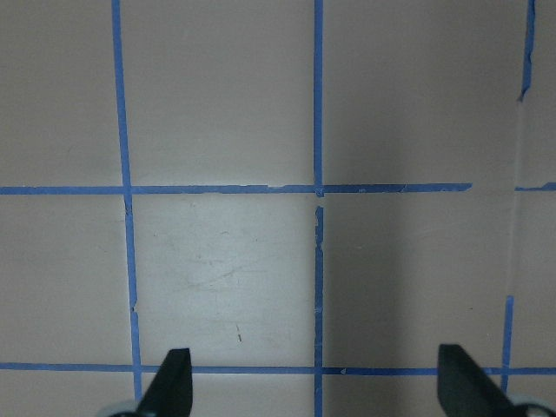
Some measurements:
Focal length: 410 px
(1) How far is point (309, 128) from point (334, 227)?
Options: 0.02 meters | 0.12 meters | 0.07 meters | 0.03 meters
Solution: 0.12 meters
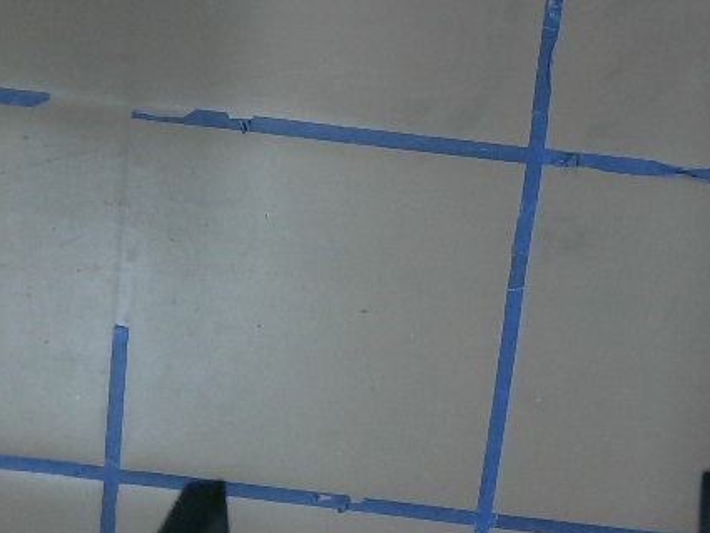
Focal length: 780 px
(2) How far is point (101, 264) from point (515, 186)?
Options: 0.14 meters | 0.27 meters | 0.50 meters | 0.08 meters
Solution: 0.27 meters
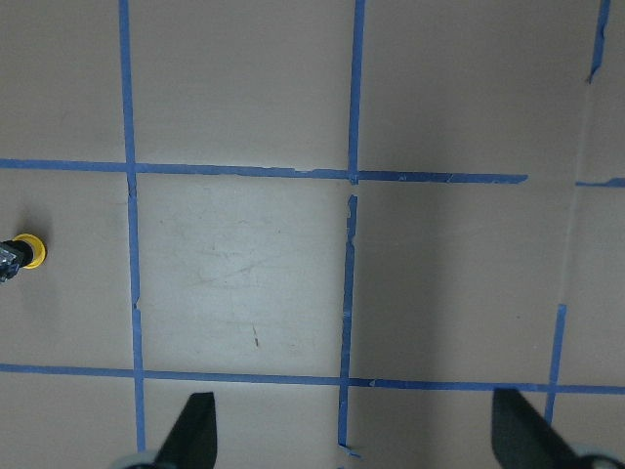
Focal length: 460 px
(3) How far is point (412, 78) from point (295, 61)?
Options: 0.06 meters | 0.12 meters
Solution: 0.12 meters
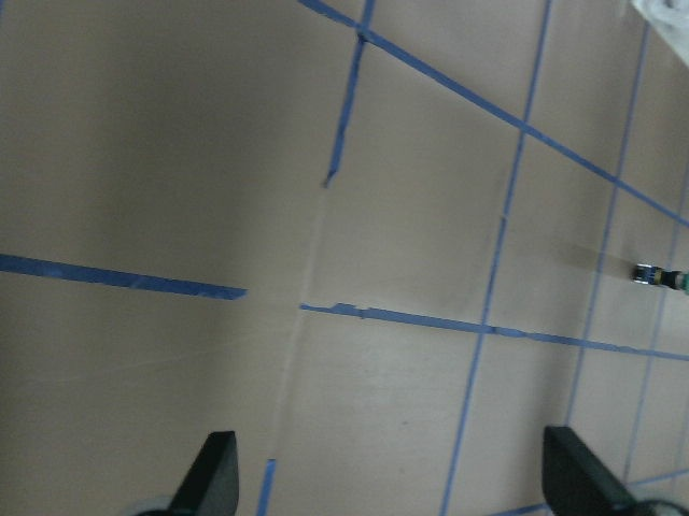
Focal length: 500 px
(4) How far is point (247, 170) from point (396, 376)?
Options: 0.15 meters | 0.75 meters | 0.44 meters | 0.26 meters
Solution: 0.26 meters
